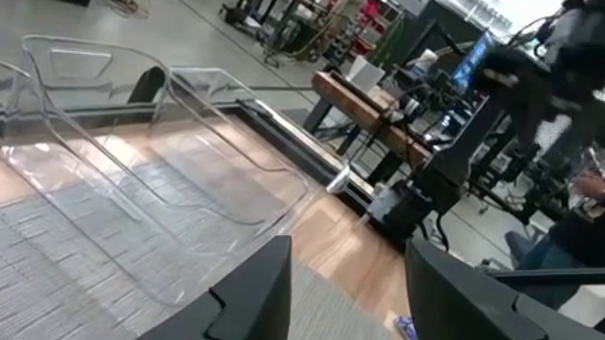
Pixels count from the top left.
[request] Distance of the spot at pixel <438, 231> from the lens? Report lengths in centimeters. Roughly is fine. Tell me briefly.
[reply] The depth of the spot at pixel <438, 231> is 77 centimeters.
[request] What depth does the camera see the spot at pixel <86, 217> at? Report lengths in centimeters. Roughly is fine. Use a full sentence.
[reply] Along the camera's viewing axis, the spot at pixel <86, 217> is 39 centimeters out.
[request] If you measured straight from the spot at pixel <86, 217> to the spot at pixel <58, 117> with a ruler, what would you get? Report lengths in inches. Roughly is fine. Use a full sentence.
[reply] The real-world distance between the spot at pixel <86, 217> and the spot at pixel <58, 117> is approximately 6 inches.
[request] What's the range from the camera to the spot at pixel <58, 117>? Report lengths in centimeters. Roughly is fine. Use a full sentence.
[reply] The camera is separated from the spot at pixel <58, 117> by 47 centimeters.
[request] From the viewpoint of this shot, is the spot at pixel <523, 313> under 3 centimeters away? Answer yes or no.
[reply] No.
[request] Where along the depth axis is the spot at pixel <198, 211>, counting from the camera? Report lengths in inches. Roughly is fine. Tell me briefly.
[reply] The depth of the spot at pixel <198, 211> is 19 inches.
